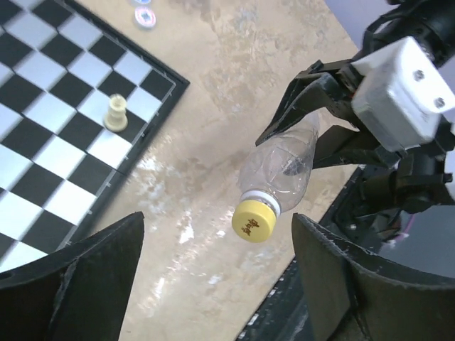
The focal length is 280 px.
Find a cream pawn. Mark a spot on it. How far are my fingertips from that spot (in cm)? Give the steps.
Where the fingertips would meet: at (216, 218), depth ≈ 14.8 cm
Cream pawn: at (114, 114), depth ≈ 28.8 cm
Forward = object depth − fingertip depth = 28.8 − 14.8 = 14.0 cm
Right of the fingertips ≈ -11.4 cm
Down from the fingertips ≈ -8.6 cm
Distance = √(forward² + right² + down²) = √(14.0² + (-11.4)² + (-8.6)²) = 20.0 cm
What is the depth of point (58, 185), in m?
0.287
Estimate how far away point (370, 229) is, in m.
0.481
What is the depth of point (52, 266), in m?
0.079
